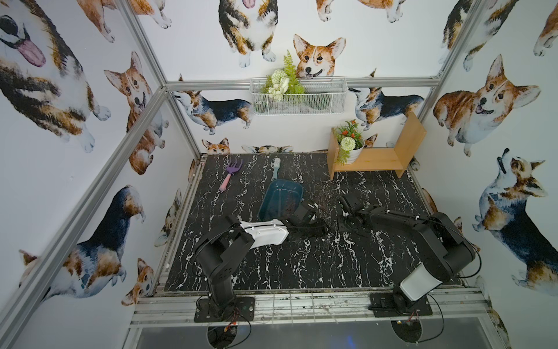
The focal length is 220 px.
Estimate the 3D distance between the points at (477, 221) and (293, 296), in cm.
72.6
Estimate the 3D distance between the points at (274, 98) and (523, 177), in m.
0.834
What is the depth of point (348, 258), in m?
0.865
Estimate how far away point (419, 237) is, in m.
0.484
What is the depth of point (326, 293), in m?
0.801
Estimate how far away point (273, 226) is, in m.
0.616
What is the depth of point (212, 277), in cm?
45.9
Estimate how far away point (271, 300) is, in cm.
78.0
